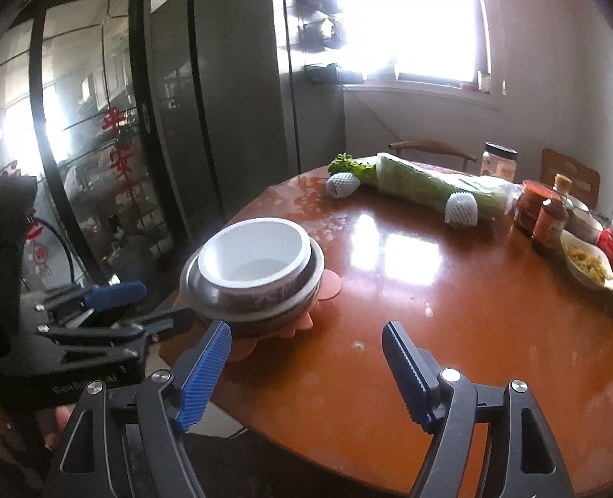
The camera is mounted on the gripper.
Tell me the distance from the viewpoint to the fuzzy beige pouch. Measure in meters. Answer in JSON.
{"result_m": null}
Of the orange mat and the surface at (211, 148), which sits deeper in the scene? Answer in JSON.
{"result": "surface at (211, 148)"}
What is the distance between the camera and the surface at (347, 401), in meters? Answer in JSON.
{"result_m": 0.19}
